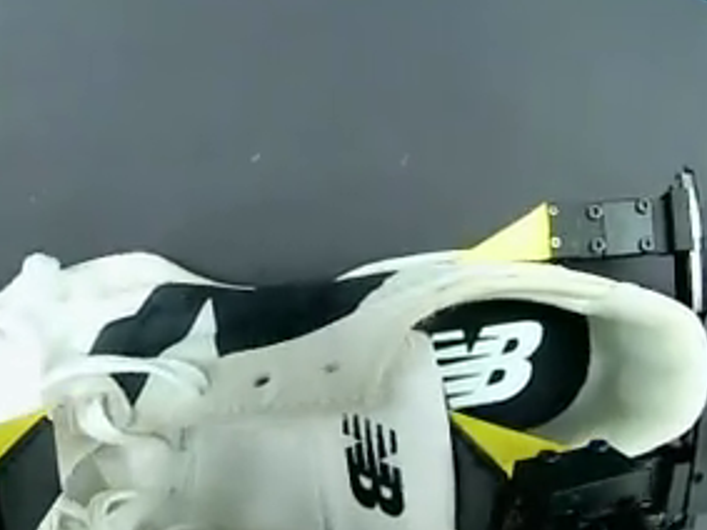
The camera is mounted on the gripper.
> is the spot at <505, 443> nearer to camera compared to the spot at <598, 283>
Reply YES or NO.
YES
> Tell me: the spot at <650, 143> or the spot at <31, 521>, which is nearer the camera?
The spot at <31, 521> is closest.
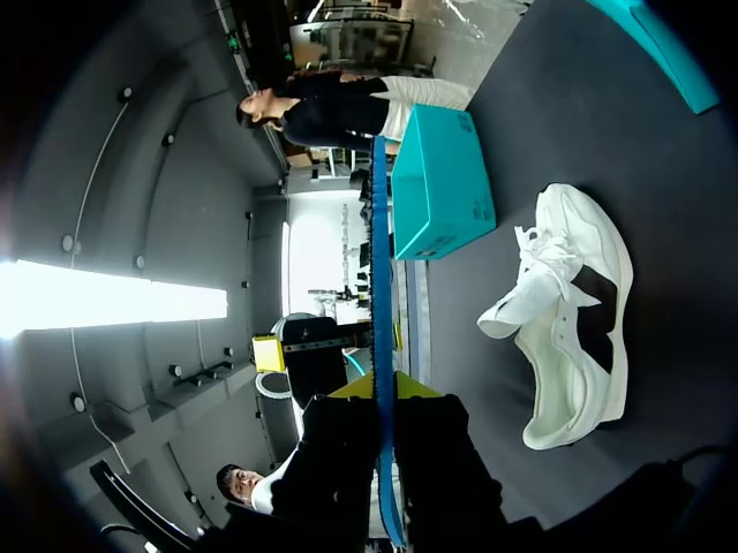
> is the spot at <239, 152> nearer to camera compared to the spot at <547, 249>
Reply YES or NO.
NO
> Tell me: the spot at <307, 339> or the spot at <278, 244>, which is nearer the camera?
The spot at <307, 339> is closest.
